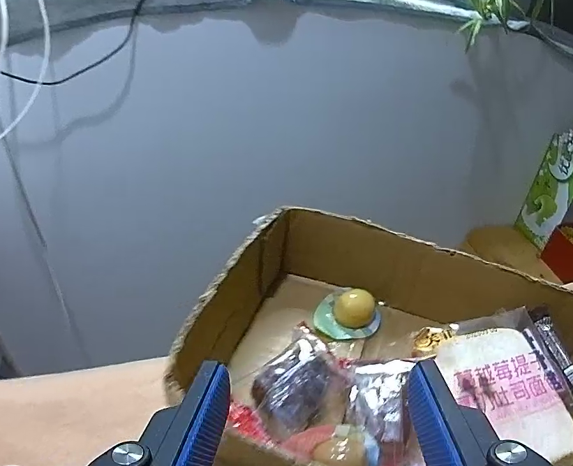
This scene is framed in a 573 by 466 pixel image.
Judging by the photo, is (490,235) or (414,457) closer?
(414,457)

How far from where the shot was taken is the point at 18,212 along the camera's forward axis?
1.864 feet

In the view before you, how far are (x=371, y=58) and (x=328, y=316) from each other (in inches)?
17.36

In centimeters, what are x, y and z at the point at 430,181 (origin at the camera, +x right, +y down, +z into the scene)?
(26.3, -9.7, 75.2)

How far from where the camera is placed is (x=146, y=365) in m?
0.256

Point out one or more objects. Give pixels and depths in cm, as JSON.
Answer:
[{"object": "wrapped brown egg", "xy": [338, 448], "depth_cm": 18.7}, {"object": "open cardboard box", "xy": [397, 242], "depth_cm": 28.6}, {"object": "green carton", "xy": [565, 172], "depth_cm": 74.7}, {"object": "bagged bread slice", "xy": [508, 390], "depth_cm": 21.0}]

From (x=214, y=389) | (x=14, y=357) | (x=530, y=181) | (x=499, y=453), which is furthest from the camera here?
(x=530, y=181)

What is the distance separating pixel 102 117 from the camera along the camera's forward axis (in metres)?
0.532

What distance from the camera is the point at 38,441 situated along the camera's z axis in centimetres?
19.6

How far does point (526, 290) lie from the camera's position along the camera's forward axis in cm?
26.6

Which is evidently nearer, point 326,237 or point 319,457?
point 319,457

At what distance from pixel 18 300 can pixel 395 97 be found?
72.6 cm

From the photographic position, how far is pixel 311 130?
2.066 feet

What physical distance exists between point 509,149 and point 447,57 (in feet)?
0.871

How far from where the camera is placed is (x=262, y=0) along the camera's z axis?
49.7 centimetres

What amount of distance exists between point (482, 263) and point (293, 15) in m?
0.416

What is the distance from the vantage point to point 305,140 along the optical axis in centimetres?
63.7

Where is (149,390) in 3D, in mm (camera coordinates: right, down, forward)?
(-85, 93, 238)
